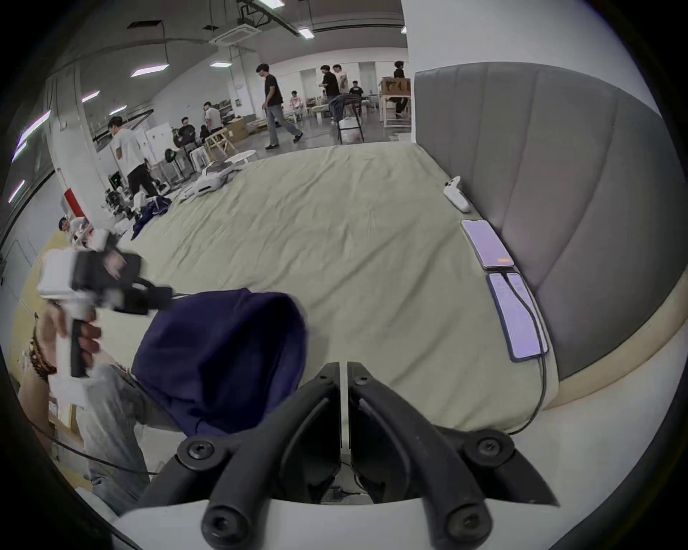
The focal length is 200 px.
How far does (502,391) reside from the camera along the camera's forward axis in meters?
0.185

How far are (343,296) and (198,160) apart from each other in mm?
4947

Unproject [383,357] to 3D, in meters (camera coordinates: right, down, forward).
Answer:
(0.052, 0.108, 0.250)

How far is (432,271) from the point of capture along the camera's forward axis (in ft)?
1.072

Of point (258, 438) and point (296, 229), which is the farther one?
point (296, 229)

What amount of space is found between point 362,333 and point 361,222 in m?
0.253

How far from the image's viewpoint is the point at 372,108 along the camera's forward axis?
460.1 cm

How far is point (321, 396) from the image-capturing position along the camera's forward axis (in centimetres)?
7.6

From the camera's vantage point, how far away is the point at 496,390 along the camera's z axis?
0.189 metres

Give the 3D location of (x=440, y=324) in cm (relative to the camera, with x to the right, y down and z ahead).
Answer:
(13.9, 7.0, 26.6)

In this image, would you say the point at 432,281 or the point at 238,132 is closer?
the point at 432,281

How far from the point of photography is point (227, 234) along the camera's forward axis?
0.490m

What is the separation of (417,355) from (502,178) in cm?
37.4

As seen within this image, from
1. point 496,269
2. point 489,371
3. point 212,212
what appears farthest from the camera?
point 212,212

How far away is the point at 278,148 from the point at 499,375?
408.2cm

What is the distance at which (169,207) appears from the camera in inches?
31.52

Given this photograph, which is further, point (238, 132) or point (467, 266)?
point (238, 132)

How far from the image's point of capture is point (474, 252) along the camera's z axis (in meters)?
0.341

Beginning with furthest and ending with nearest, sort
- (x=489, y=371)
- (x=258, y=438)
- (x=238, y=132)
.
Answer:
(x=238, y=132) → (x=489, y=371) → (x=258, y=438)

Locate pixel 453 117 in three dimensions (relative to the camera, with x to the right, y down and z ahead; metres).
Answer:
(0.317, -0.457, 0.416)

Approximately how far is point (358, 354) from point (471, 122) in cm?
56.3

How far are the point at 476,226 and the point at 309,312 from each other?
0.389 m

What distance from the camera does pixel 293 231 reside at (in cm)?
44.7
